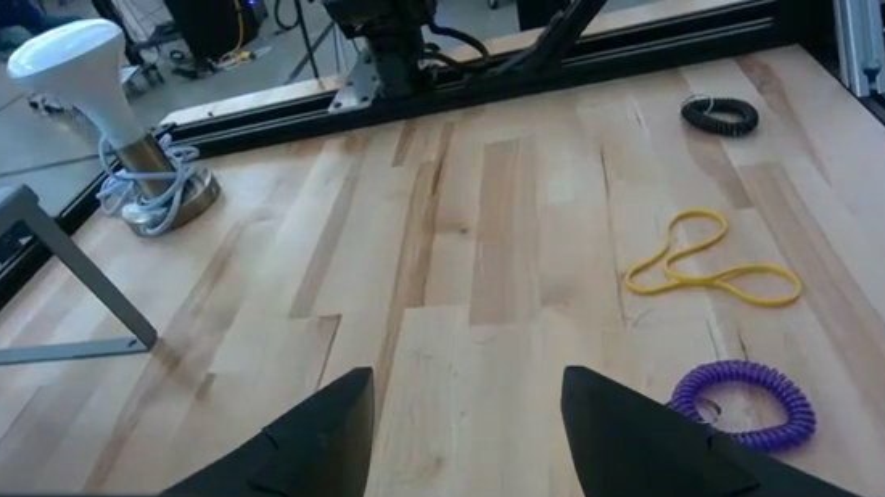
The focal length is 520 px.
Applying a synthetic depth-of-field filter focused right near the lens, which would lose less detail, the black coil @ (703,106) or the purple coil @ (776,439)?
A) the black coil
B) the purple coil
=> B)
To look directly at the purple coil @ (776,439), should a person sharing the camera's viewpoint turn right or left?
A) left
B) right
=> B)
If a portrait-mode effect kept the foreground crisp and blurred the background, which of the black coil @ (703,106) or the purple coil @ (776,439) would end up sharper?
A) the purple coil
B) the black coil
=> A)
